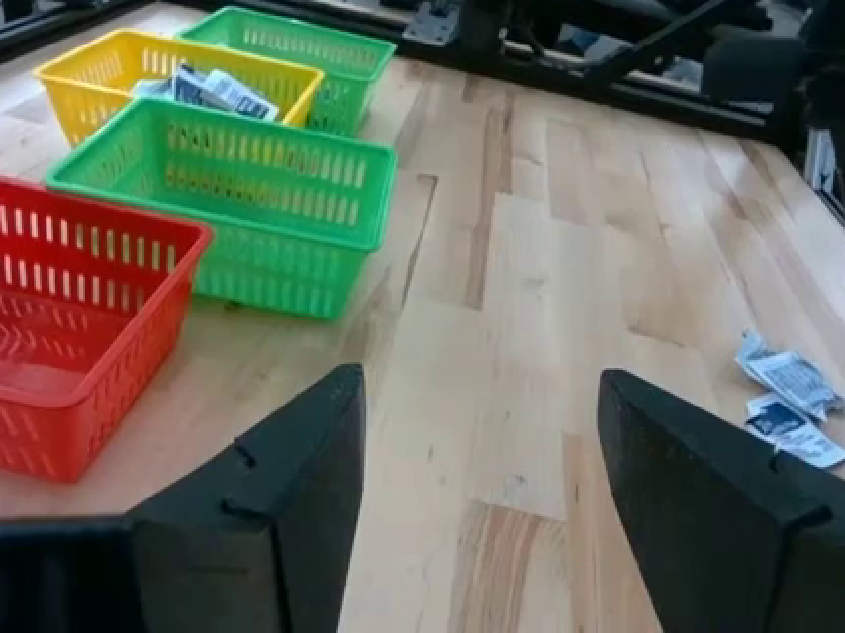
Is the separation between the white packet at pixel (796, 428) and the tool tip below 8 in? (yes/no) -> No.
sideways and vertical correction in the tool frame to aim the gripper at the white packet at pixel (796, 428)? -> Right by 7.4 in, then down by 5.4 in.
